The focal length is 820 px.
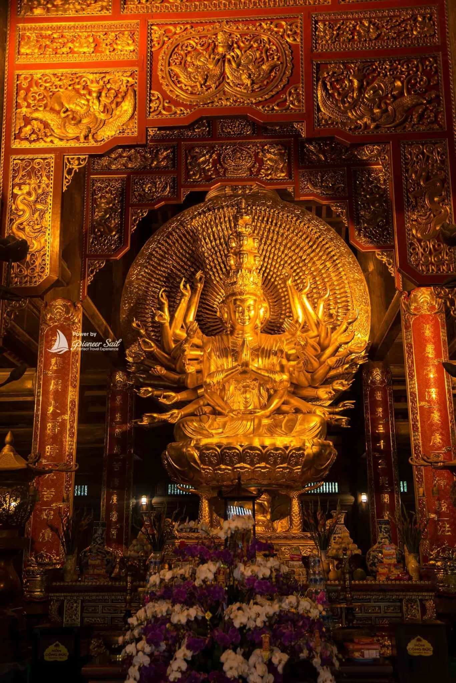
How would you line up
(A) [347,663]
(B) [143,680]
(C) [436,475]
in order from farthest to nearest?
(C) [436,475]
(A) [347,663]
(B) [143,680]

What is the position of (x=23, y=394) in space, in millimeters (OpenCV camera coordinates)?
(-2091, 545, 8352)

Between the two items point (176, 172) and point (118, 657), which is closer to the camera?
point (118, 657)

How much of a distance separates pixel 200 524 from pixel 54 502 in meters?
2.85

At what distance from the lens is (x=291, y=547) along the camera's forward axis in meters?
5.93

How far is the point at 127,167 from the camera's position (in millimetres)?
6855

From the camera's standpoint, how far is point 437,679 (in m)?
4.22

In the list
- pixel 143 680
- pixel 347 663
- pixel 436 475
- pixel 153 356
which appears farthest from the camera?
pixel 153 356

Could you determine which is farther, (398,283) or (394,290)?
(394,290)

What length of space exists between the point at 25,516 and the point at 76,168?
2.65 meters

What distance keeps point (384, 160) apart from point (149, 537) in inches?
131

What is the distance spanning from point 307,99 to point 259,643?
4.29 metres

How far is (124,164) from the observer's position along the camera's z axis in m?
6.87

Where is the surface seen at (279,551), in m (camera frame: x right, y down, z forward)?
(0.37, 1.50, 5.84)

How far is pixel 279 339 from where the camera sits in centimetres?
711

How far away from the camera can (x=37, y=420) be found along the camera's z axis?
20.6 ft

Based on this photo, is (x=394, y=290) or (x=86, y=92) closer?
(x=86, y=92)

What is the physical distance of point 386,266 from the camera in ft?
25.8

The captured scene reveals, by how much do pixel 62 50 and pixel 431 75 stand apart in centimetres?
283

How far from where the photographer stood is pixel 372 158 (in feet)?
21.6

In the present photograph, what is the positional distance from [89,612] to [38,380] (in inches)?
78.9

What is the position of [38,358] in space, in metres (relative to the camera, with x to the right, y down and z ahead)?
(-1.53, 0.14, 6.56)

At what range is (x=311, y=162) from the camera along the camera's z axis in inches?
269
